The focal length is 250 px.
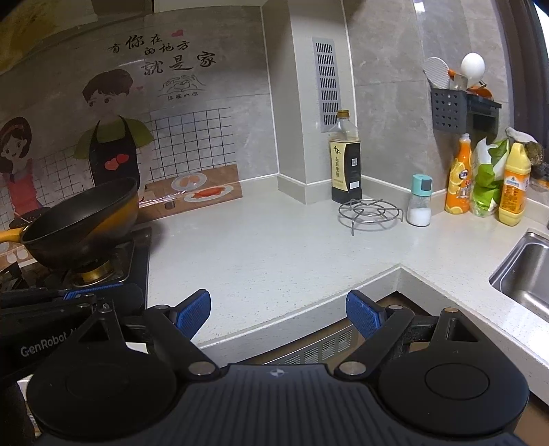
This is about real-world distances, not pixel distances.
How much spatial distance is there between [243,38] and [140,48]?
0.34 meters

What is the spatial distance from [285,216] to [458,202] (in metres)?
0.49

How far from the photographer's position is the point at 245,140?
2.637ft

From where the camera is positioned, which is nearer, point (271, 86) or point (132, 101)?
point (132, 101)

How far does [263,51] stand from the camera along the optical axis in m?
0.70

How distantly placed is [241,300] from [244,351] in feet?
0.28

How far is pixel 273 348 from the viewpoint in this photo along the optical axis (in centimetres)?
35.3

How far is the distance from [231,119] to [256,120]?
0.280 feet

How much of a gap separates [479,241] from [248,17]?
95.0cm

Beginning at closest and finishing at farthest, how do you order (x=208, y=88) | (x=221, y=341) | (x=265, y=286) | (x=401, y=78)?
(x=221, y=341) → (x=265, y=286) → (x=401, y=78) → (x=208, y=88)

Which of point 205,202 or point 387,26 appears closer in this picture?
point 387,26

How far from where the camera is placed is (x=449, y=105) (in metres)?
0.43

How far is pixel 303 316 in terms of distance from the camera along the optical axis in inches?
14.02

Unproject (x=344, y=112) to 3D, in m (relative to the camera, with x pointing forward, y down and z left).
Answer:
(0.626, -0.330, -0.178)

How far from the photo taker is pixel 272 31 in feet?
2.04

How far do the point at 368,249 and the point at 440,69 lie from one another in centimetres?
45.5

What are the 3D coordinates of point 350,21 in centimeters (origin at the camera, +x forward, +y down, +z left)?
(55.7, -64.6, -21.6)

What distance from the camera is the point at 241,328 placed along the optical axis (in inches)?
13.15

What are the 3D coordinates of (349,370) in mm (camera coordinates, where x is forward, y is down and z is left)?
(55, 34, -17)

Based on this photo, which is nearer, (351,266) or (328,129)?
(351,266)

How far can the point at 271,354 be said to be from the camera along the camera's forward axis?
14.51 inches

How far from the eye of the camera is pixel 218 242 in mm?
585

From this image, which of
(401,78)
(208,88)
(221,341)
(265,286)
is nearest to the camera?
(221,341)
